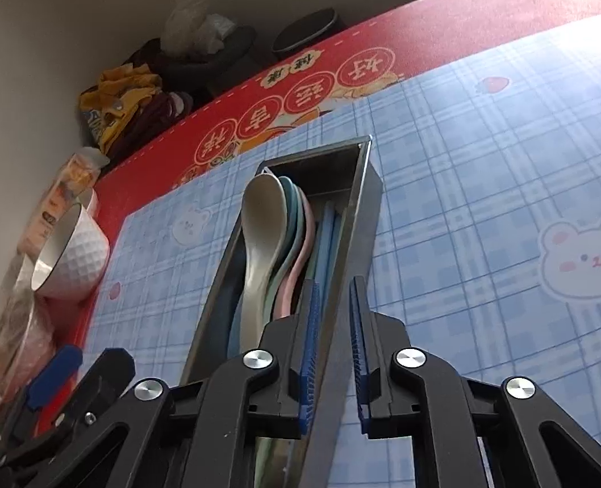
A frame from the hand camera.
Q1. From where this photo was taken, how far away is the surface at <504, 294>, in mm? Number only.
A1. 158

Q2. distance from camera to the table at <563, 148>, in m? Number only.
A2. 0.172

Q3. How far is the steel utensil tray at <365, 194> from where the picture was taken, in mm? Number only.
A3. 211

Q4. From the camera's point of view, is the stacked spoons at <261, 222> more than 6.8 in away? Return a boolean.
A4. true

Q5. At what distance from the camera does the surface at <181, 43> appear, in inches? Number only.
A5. 35.1

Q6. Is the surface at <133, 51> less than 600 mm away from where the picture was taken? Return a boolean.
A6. false

